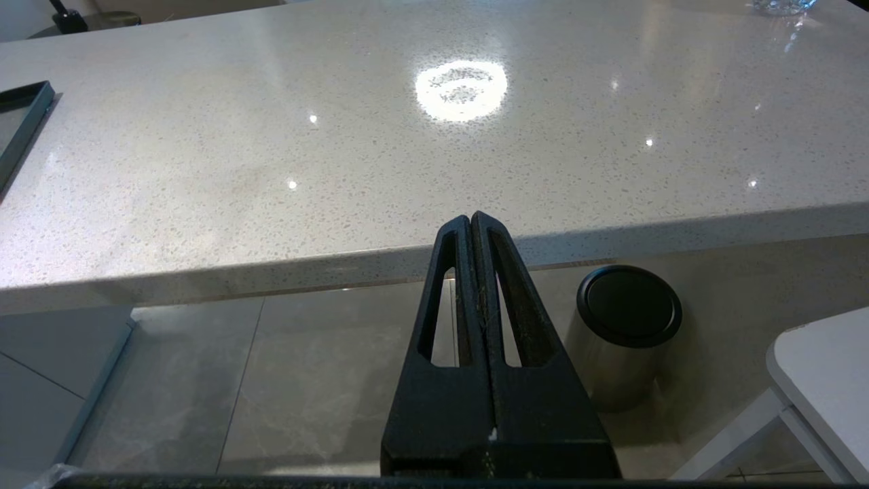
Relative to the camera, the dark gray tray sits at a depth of 22.5 in.
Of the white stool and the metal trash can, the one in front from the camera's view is the white stool.
